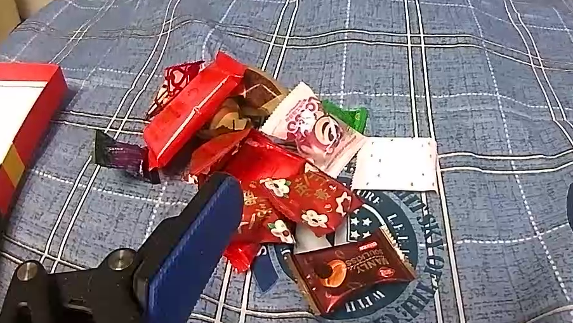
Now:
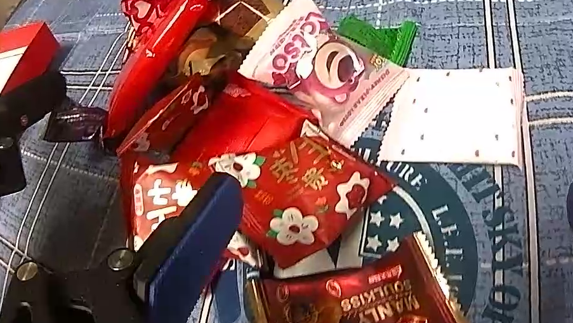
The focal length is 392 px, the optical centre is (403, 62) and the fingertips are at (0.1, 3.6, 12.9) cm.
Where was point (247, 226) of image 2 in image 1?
[287, 218]
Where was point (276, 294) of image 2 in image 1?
[304, 260]
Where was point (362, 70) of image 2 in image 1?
[340, 135]
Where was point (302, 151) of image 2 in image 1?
[312, 179]
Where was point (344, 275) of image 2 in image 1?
[344, 248]
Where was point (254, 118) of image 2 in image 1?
[273, 160]
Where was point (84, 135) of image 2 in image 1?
[124, 165]
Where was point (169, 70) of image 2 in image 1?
[205, 125]
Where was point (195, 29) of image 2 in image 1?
[225, 98]
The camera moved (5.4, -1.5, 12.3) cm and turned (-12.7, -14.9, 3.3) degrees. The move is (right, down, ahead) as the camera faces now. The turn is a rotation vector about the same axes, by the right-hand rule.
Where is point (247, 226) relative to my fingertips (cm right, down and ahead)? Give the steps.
In image 1: (287, 218)
Lens distortion: large, but it mostly cancels out here
Without the rotation = (287, 218) rotated by (12.7, 14.9, -3.3) degrees = (402, 123)
Disparity in x = 402 − 247 = 155 px
Pixels from centre = 402 − 403 = -1 px
Depth = (focal length × move right − pixels from centre × move ahead) ÷ disparity = (392 × 5.4 − (-1) × 12.3) ÷ 155 = (2116.8 − (-12.3)) ÷ 155 = 2129.1 ÷ 155 = 13.7 cm
Right of the camera ≈ -6.2 cm
Down from the camera ≈ 6.5 cm
Offset = (right, down, depth) − fingertips = (-6.2, 6.5, 13.7) − (0.1, 3.6, 12.9) = (-6.3, 2.9, 0.8) cm
If I closed now, would that point be between the fingertips? no
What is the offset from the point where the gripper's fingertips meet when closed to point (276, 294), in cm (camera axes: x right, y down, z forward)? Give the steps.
In image 1: (304, 260)
Lens distortion: large, but it mostly cancels out here
Without the rotation = (304, 260) rotated by (12.7, 14.9, -3.3) degrees = (420, 159)
Disparity in x = 420 − 276 = 144 px
Pixels from centre = 420 − 403 = 17 px
Depth = (focal length × move right − pixels from centre × move ahead) ÷ disparity = (392 × 5.4 − 17 × 12.3) ÷ 144 = (2116.8 − 209.1) ÷ 144 = 1907.7 ÷ 144 = 13.2 cm
Right of the camera ≈ -5.1 cm
Down from the camera ≈ 9.3 cm
Offset = (right, down, depth) − fingertips = (-5.1, 9.3, 13.2) − (0.1, 3.6, 12.9) = (-5.2, 5.7, 0.3) cm
If I closed now, would that point be between the fingertips? no
